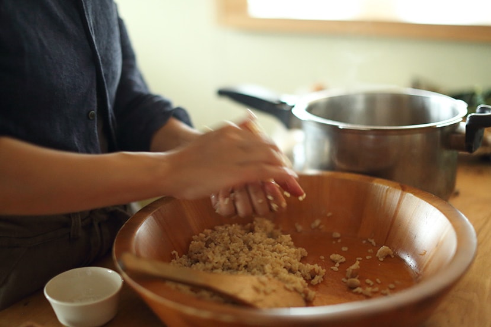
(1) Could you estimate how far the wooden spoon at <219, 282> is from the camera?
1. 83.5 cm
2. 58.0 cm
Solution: 1. 83.5 cm
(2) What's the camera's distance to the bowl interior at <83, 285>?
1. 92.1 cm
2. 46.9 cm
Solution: 1. 92.1 cm
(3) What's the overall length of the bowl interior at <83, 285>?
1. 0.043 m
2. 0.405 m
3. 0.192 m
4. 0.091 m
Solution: 4. 0.091 m
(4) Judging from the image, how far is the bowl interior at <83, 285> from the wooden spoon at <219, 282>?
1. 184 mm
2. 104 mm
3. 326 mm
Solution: 1. 184 mm
